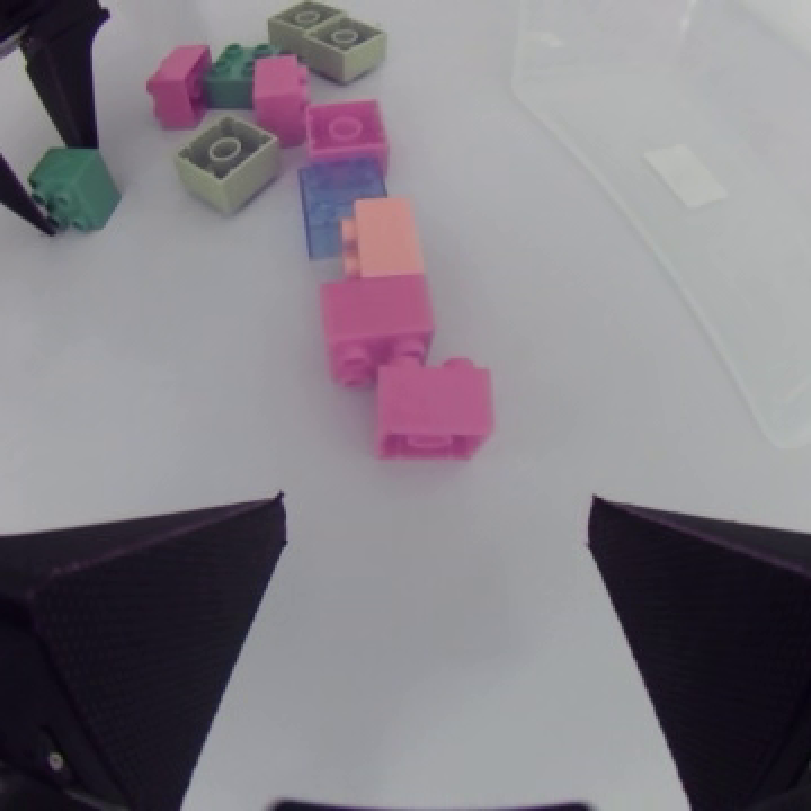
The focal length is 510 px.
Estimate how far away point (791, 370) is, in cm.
19.9
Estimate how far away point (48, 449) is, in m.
0.141
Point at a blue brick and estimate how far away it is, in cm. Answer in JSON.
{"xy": [345, 181], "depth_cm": 17.7}
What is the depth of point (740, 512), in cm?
16.9
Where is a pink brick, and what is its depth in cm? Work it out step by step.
Pixel: (377, 307)
Edges: (325, 337), (434, 319)
Apparent size = √((434 - 325)² + (337 - 319)²) = 110 px
Actual size ≈ 3.1 cm
Distance = focal length · actual size / apparent size = 510 · 3.1 / 110 = 14.4 cm
